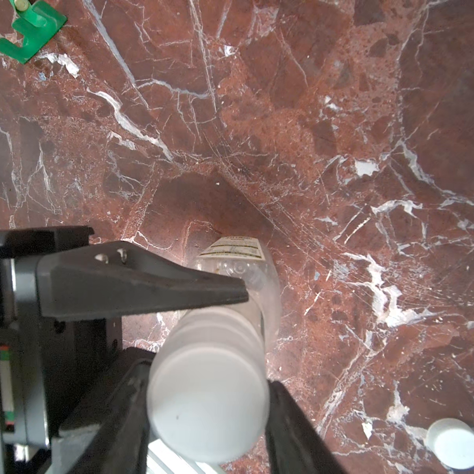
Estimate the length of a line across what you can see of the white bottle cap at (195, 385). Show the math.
Actual span ~ 3.7 cm
Opposite edges: (149, 385), (267, 385)
Apparent span = 267 - 149 = 118 px
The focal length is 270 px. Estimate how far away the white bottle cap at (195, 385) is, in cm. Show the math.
Depth = focal length * actual span / apparent span = 270 * 3.7 / 118 = 8.5 cm
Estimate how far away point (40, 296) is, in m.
0.105
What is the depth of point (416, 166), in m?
0.246
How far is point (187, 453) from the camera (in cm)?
8.5
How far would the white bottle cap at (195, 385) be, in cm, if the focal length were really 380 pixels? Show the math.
Depth = focal length * actual span / apparent span = 380 * 3.7 / 118 = 11.9 cm
